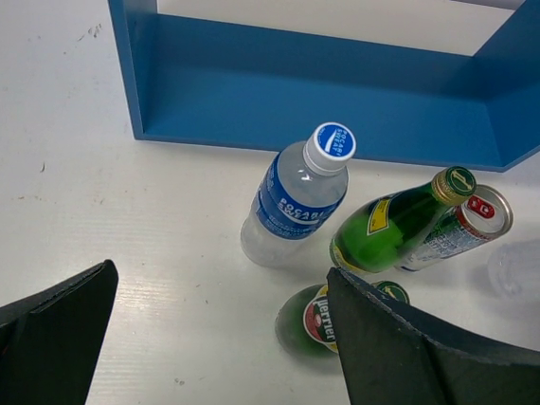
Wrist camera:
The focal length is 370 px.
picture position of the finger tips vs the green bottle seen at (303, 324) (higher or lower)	higher
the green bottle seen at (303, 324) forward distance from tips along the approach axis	2 inches
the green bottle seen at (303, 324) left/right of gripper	right
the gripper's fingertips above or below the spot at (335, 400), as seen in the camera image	above
